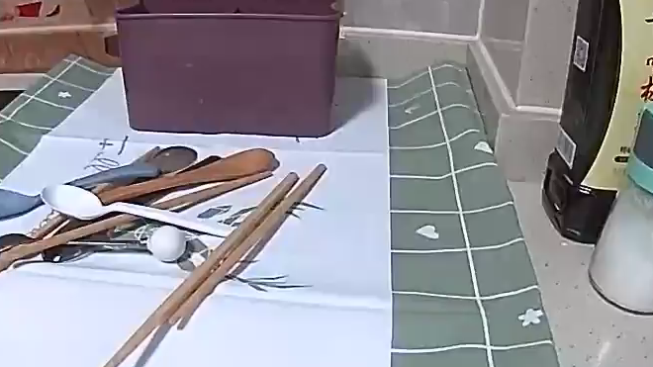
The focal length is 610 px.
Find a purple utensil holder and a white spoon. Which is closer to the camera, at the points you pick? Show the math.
Purple utensil holder: pixel (208, 64), depth ≈ 48.3 cm
White spoon: pixel (65, 198), depth ≈ 38.5 cm
Compare the depths: 38.5 < 48.3
Closer to the camera: white spoon
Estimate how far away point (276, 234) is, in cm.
38.8
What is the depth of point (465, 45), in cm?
59.5
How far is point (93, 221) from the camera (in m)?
0.39
